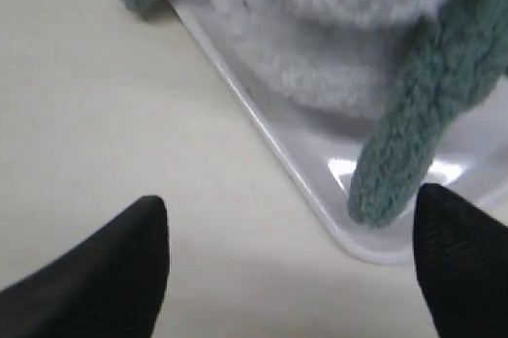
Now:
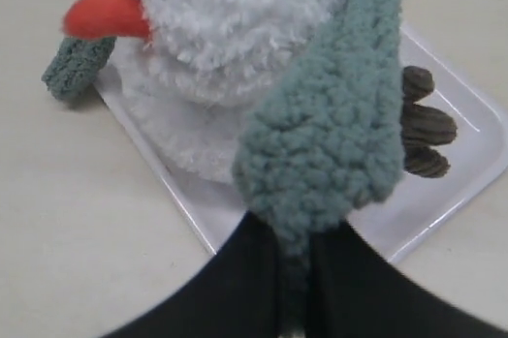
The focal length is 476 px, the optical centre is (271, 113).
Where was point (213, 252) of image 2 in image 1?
[298, 177]
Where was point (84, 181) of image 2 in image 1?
[160, 97]
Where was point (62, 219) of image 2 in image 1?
[140, 135]
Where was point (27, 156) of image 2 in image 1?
[99, 68]
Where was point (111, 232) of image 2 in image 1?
[191, 151]
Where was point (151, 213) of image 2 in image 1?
[231, 134]
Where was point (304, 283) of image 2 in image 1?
on the gripper
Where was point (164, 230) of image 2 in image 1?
[245, 152]
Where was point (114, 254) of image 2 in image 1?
[195, 173]
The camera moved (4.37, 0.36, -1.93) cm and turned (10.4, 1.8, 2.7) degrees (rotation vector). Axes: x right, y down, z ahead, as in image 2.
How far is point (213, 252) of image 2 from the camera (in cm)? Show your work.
Same point in image 1: (298, 177)
Lens distortion: small
Without the rotation = (298, 177) rotated by (-10.4, -1.8, -2.7) degrees = (289, 267)
Parallax in x = 289 - 213 = 76 px
Pixels from centre = 289 - 271 = 18 px
Depth = (focal length * move right - pixels from centre * move ahead) / parallax = (476 * 4.37 - 18 * (-1.93)) / 76 = (2080.12 - (-34.74)) / 76 = 2114.86 / 76 = 27.8 cm
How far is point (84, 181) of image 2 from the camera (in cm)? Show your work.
Same point in image 1: (160, 97)
Lens distortion: small
Without the rotation = (160, 97) rotated by (-10.4, -1.8, -2.7) degrees = (144, 190)
Parallax in x = 144 - 84 = 60 px
Pixels from centre = 144 - 271 = -127 px
Depth = (focal length * move right - pixels from centre * move ahead) / parallax = (476 * 4.37 - (-127) * (-1.93)) / 60 = (2080.12 - 245.11) / 60 = 1835.01 / 60 = 30.6 cm
